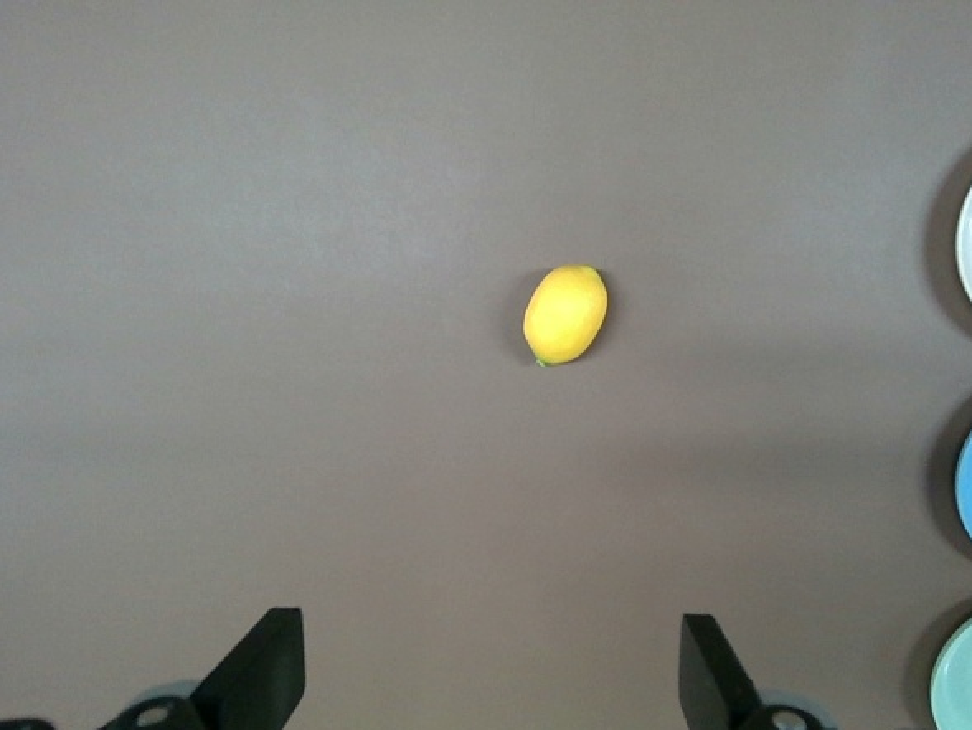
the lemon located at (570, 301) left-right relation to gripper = right
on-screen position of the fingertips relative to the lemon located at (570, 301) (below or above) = below
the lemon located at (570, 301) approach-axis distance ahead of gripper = 0.366 m
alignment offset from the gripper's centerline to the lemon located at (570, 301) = right by 0.040 m, up by 0.113 m
